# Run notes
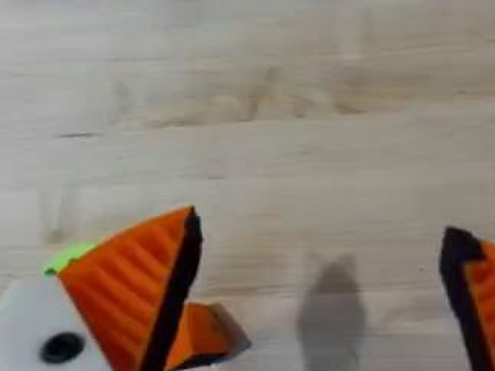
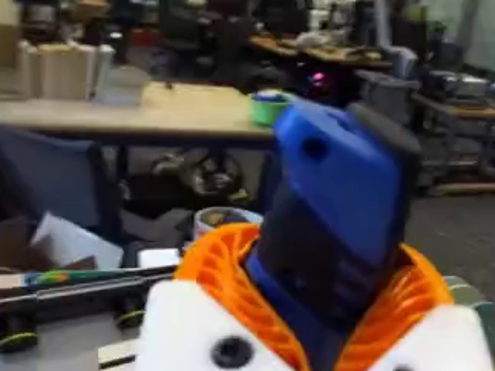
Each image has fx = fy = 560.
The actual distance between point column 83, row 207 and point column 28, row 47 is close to 116.5 cm.
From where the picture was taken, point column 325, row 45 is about 448.2 cm away.
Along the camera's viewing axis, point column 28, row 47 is 235.4 cm out.
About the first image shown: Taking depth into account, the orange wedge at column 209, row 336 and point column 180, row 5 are 28.1 cm apart.
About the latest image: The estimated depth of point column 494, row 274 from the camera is 312.4 cm.
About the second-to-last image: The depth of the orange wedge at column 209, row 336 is 37.6 cm.
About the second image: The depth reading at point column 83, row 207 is 146.2 cm.
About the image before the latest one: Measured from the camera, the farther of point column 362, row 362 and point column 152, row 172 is point column 152, row 172.
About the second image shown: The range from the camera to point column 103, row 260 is 111.9 cm.
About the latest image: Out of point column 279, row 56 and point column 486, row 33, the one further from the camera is point column 486, row 33.
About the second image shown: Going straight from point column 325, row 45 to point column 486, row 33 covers 244.4 cm.
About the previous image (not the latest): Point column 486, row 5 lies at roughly 42.7 cm from the camera.
